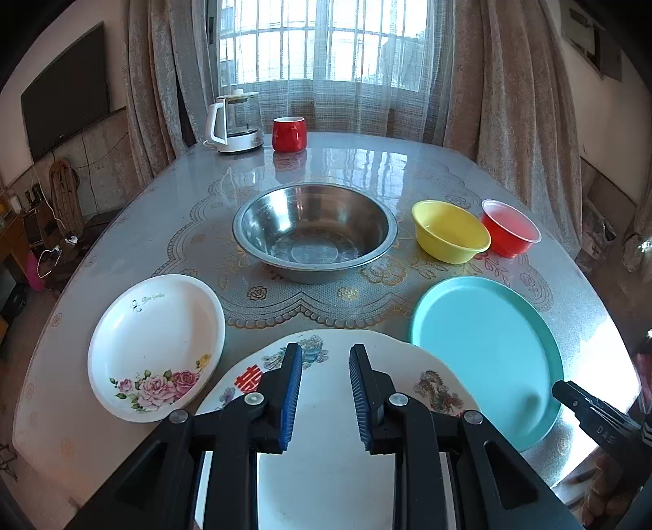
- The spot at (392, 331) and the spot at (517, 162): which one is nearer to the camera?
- The spot at (392, 331).
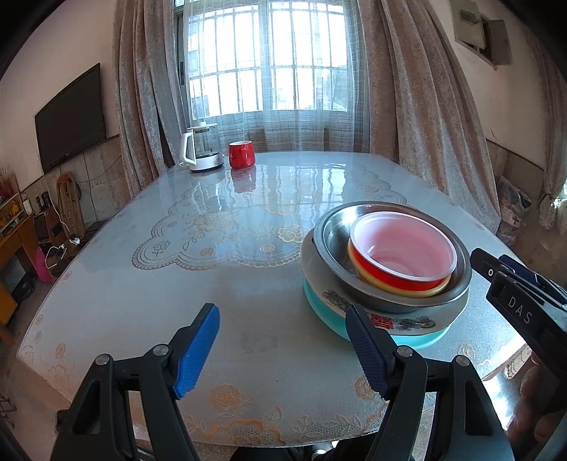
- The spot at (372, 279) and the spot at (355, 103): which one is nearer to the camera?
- The spot at (372, 279).
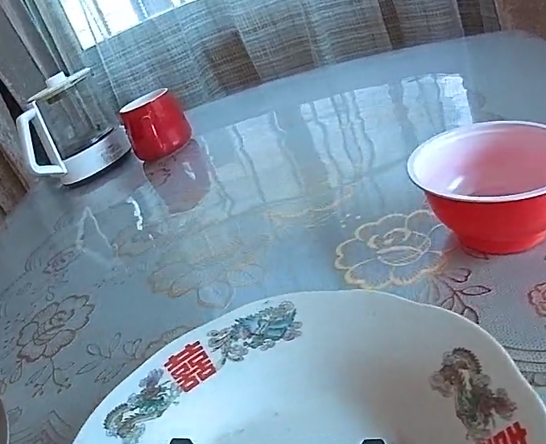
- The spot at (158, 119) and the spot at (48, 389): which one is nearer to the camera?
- The spot at (48, 389).
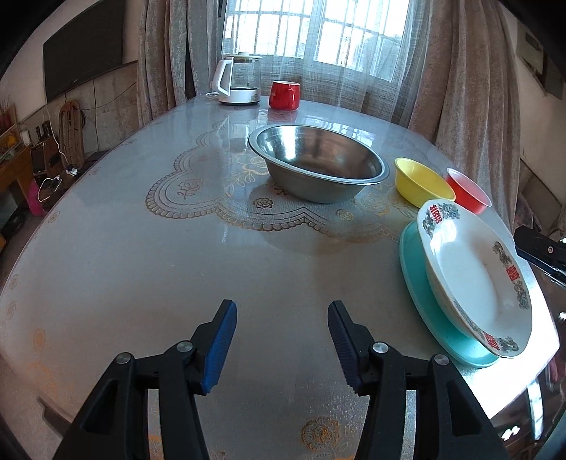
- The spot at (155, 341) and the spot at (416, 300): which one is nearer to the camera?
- The spot at (155, 341).
